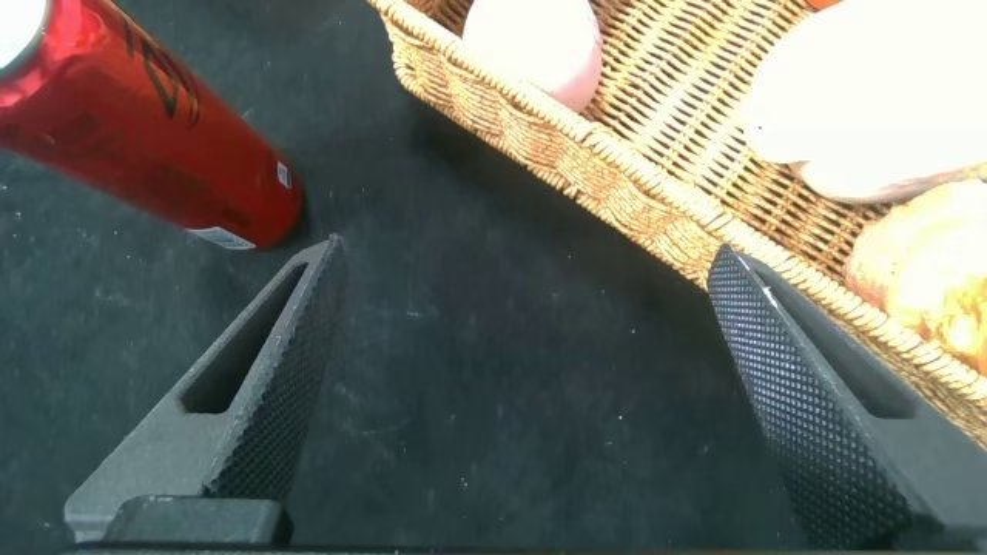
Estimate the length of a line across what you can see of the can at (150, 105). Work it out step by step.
Actual size: about 5.1 cm
Endpoints: (111, 194), (172, 58)
Apparent size = sqrt((172 - 111)^2 + (194 - 58)^2) = 149 px
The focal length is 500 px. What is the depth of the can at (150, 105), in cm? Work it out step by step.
Depth = focal length * actual size / apparent size = 500 * 5.1 / 149 = 17.1 cm
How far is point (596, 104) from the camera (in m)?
0.256
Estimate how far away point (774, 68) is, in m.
0.210
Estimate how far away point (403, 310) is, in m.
0.246
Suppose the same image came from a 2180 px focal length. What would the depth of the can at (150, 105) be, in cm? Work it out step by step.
Depth = focal length * actual size / apparent size = 2180 * 5.1 / 149 = 74.6 cm
